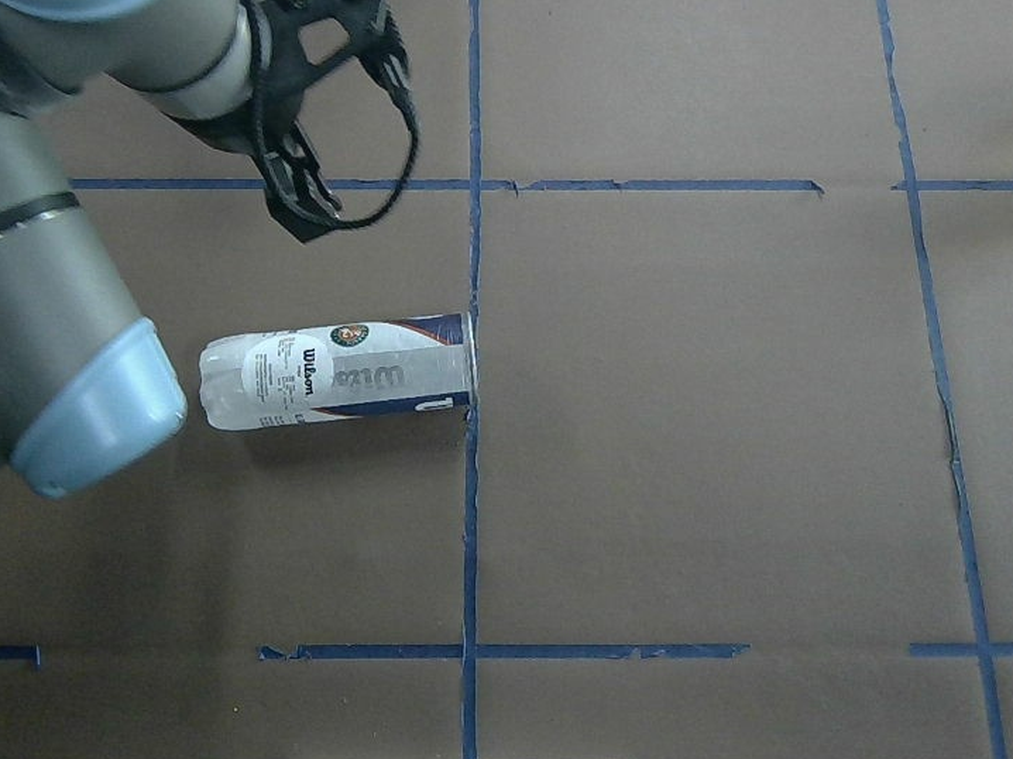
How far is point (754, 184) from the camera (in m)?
0.900
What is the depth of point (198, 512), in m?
0.791
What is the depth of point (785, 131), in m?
0.923
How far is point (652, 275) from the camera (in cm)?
86.5
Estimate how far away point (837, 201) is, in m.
0.896
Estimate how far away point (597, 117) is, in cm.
92.5
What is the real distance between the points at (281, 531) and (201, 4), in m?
0.478
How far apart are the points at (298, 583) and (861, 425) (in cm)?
47.6
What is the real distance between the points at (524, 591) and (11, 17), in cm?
55.3
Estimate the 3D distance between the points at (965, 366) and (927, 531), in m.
0.147
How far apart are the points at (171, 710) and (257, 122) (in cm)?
46.7
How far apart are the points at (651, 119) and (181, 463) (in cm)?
51.9
